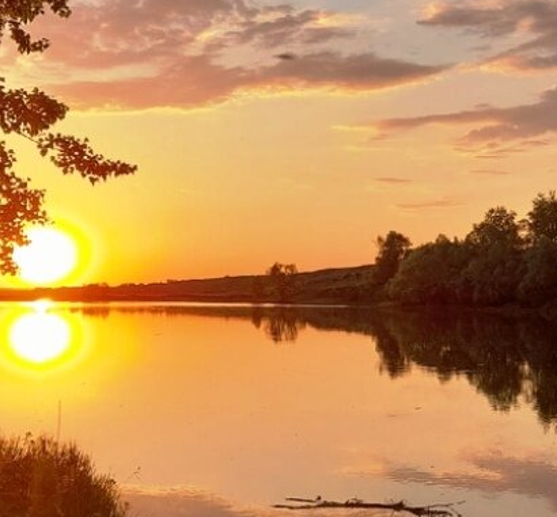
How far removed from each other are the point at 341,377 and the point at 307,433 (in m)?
20.5

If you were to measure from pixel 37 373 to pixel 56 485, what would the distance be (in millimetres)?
38221

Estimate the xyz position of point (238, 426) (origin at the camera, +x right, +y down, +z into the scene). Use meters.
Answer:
(-1.62, 6.76, 36.84)

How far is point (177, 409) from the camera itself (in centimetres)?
4137

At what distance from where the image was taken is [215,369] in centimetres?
5996

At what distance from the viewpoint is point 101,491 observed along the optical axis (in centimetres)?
2013

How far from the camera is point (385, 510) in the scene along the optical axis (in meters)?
24.2

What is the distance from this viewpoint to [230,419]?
126 ft

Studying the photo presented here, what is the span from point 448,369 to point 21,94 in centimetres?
5068

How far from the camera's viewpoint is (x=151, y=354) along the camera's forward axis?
2803 inches

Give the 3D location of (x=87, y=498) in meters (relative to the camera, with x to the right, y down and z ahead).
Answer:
(-4.02, 5.04, 19.25)

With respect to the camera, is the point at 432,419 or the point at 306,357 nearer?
the point at 432,419

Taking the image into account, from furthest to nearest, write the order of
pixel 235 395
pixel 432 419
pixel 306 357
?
1. pixel 306 357
2. pixel 235 395
3. pixel 432 419

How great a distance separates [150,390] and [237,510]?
25.2 meters

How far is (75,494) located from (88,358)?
49.9 m

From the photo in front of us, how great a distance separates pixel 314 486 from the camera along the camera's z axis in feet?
88.5

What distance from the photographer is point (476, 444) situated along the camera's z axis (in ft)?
111

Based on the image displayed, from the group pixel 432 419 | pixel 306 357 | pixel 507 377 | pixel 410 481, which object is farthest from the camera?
pixel 306 357

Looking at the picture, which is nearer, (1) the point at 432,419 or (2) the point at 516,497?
(2) the point at 516,497

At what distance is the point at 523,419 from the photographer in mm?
39792

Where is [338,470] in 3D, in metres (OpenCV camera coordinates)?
(1.90, 6.69, 29.14)

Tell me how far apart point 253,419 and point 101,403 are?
837cm

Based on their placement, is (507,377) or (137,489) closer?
(137,489)
